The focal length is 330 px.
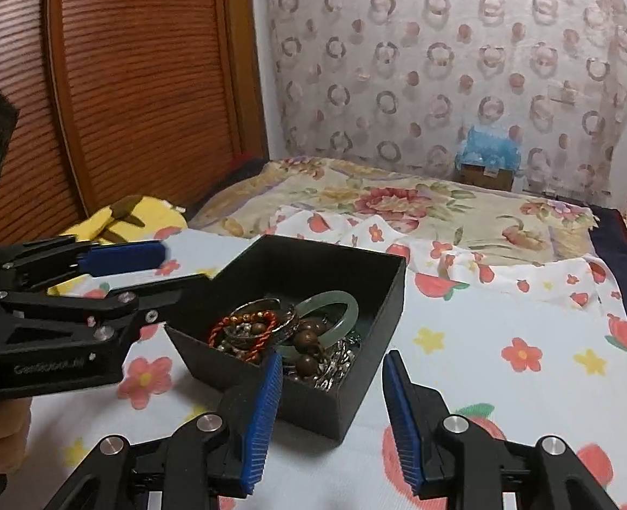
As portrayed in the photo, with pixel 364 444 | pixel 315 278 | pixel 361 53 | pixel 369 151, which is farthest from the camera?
pixel 369 151

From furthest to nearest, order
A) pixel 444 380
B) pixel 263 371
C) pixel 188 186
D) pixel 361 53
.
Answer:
pixel 361 53 > pixel 188 186 > pixel 444 380 > pixel 263 371

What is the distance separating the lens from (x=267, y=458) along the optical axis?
174 mm

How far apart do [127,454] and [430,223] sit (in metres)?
1.037

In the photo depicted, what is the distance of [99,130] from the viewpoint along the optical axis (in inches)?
30.48

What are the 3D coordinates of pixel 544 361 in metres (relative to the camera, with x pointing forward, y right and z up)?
(0.201, 0.177, -0.079)

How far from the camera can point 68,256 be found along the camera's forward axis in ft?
0.498

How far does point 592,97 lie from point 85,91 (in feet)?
7.418

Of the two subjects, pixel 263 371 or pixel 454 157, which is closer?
pixel 263 371

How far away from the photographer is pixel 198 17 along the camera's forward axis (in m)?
0.958

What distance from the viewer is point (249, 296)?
28.6 centimetres

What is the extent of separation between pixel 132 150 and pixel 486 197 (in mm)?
1231

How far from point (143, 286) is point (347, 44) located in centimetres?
212.3

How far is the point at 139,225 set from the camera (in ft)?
2.265

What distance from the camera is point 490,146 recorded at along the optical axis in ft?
5.447

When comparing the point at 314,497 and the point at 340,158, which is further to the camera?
the point at 340,158

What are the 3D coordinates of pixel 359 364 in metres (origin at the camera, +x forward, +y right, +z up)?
(0.173, 0.024, -0.059)

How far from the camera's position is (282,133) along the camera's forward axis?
231.4 cm

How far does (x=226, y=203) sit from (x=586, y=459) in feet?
3.709

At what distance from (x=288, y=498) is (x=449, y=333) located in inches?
6.74

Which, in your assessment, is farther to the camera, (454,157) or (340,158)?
(340,158)

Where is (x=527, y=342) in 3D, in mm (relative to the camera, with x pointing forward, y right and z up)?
(219, 170, -67)

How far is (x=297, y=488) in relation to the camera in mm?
156
